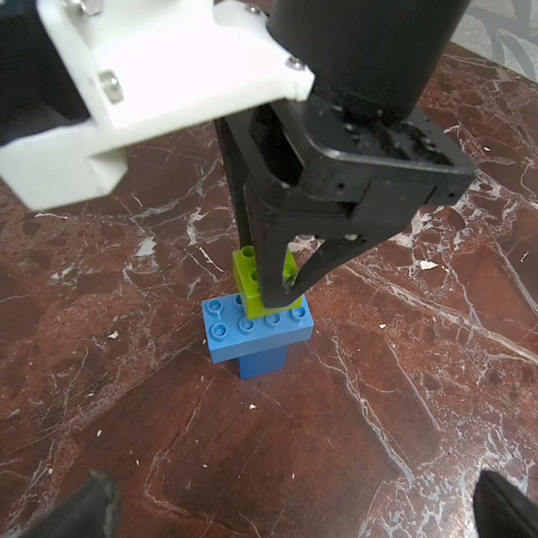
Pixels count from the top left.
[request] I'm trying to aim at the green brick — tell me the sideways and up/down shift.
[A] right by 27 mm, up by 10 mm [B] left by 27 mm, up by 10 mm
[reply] [B] left by 27 mm, up by 10 mm
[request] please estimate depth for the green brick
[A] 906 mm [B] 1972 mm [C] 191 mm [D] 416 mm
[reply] [C] 191 mm
